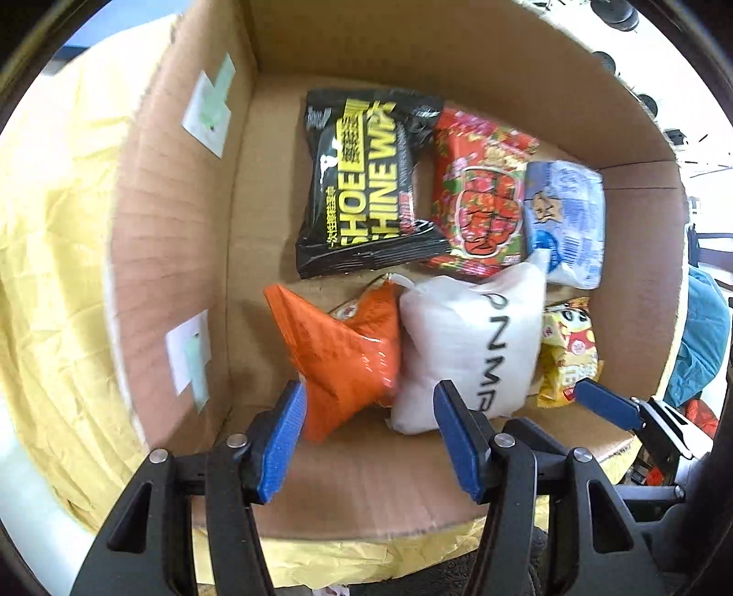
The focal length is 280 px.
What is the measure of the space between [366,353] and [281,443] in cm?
5.6

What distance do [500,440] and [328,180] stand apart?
127mm

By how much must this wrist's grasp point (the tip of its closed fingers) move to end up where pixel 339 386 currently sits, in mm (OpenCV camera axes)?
(-13, -1, -8)

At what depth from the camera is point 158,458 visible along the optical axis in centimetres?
6.0

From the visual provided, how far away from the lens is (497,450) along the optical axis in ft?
0.23

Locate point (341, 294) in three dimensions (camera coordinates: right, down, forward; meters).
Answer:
(-0.015, -0.009, 0.147)

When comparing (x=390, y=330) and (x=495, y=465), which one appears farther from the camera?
(x=390, y=330)

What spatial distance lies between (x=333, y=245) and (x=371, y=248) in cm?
1.8

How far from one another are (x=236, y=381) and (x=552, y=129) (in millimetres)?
269

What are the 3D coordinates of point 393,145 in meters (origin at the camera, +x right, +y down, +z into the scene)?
(0.012, -0.083, 0.122)

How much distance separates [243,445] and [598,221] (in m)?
0.22

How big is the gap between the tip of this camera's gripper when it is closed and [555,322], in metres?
0.12

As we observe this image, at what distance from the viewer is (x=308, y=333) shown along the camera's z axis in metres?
0.12

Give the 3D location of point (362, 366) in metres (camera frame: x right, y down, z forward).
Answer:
(-0.003, 0.025, 0.123)

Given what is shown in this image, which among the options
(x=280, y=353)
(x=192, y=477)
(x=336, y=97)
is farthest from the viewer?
(x=280, y=353)

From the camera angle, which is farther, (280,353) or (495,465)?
(280,353)

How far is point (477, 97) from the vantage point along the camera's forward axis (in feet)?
0.41

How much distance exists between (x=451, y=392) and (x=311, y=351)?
61 mm

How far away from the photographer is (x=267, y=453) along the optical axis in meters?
0.07

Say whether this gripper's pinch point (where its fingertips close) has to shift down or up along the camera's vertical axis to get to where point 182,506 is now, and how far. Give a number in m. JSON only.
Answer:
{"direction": "down", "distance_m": 0.023}

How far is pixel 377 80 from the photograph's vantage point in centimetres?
12.2

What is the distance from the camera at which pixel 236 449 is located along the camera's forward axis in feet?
0.23

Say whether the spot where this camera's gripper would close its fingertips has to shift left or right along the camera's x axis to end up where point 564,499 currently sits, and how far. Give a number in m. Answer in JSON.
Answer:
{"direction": "right", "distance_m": 0.058}

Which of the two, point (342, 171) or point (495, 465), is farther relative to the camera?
point (342, 171)

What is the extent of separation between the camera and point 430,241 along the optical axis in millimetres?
133

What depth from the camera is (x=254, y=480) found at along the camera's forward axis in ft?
0.20

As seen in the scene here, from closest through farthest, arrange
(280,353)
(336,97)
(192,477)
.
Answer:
(192,477)
(336,97)
(280,353)
